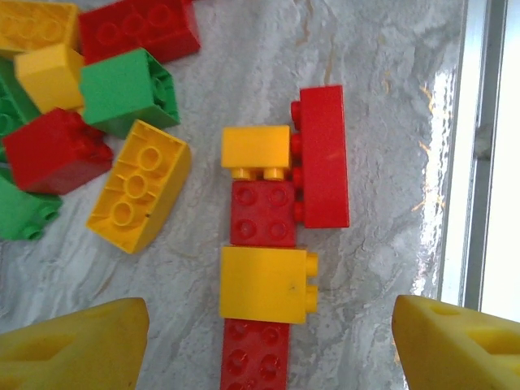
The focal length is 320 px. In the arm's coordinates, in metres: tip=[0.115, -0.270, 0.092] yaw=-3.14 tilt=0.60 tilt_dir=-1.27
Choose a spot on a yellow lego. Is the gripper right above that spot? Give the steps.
Yellow lego: pixel (267, 284)
Going straight down, the gripper lands at: (289, 289)
Error right in the image ≈ -0.010 m
Error up in the image ≈ 0.002 m
Image right, in the arm's axes = (cos(yaw), sin(yaw)) = (cos(-3.14), sin(-3.14)) = (-1.000, -0.002)
Image up, in the arm's axes = (-sin(yaw), cos(yaw)) = (0.002, -1.000)
Move = error right × image right + error up × image up = -0.010 × (-1.000, -0.002) + 0.002 × (0.002, -1.000) = (0.010, -0.002) m
Target = tip + move = (0.115, -0.270) + (0.010, -0.002) = (0.125, -0.272) m
Distance to move = √(0.010² + (-0.002)²) = 0.010 m
Lined up (within 0.02 m)? 0.010 < 0.02, so yes
